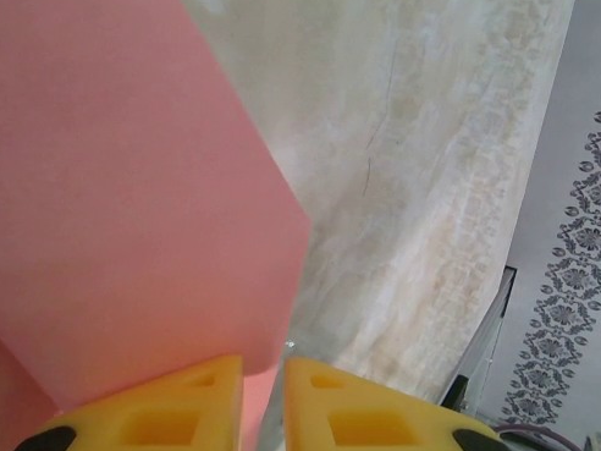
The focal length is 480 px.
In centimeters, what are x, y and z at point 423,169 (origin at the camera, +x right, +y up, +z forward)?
(5.5, 2.6, 22.2)

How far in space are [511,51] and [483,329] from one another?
14.72 inches

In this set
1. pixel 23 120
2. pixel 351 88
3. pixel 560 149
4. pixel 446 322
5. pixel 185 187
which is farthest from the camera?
pixel 560 149

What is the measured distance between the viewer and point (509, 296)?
70.8cm

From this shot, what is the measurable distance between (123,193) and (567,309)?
0.718m

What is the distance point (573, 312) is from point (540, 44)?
1.415ft

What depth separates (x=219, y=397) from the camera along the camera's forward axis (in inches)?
2.86

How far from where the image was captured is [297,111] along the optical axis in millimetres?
124

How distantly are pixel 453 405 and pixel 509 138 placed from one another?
11.07 inches

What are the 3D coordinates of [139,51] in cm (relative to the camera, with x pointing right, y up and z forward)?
(-2.5, 2.7, 7.1)

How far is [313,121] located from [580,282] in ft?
2.081

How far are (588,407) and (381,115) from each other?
28.48 inches

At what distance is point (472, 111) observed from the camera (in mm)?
263

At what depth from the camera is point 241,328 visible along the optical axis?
0.100 metres

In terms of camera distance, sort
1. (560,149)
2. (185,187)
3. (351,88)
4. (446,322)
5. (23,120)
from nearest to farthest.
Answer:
(23,120) < (185,187) < (351,88) < (446,322) < (560,149)

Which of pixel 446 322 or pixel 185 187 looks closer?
pixel 185 187

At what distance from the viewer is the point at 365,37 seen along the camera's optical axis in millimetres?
142

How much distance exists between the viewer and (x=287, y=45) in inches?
4.39

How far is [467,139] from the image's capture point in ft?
0.887

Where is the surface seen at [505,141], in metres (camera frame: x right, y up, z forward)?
(0.149, 0.062, 0.361)

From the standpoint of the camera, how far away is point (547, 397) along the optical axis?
0.743m

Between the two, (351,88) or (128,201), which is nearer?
(128,201)
